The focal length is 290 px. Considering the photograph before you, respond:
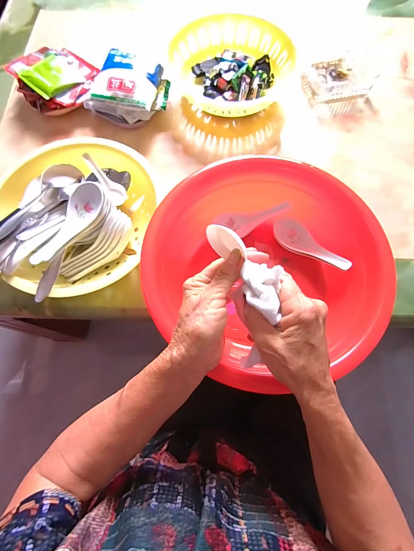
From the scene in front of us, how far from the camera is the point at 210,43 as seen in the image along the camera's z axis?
0.571m

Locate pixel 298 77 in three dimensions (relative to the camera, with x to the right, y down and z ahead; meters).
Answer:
(0.177, -0.384, 0.553)

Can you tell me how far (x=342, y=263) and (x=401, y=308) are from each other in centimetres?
12.9

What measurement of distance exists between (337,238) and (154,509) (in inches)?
14.82

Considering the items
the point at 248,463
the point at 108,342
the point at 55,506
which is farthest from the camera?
the point at 108,342

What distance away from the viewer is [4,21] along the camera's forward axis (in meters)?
0.645

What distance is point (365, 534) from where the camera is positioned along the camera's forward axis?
0.247m

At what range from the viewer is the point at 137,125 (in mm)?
534

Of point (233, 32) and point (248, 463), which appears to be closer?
point (248, 463)

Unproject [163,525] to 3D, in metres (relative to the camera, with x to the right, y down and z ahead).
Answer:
(-0.037, 0.210, 0.240)

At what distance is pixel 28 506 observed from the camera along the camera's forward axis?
0.237 m

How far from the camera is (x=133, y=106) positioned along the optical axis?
0.498 m

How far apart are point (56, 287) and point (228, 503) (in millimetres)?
318

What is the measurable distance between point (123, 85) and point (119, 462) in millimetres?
555

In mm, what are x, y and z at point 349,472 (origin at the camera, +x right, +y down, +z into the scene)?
(123, 170, 246)

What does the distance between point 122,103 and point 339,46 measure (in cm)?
48.7

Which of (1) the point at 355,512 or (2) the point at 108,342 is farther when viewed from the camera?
(2) the point at 108,342

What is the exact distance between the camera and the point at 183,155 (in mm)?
513

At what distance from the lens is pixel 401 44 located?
62.2cm

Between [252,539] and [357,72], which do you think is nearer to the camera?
[252,539]

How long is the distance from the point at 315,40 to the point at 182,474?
2.727 ft

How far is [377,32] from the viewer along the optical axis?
633 millimetres

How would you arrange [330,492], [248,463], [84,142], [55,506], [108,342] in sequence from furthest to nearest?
[108,342], [84,142], [248,463], [330,492], [55,506]
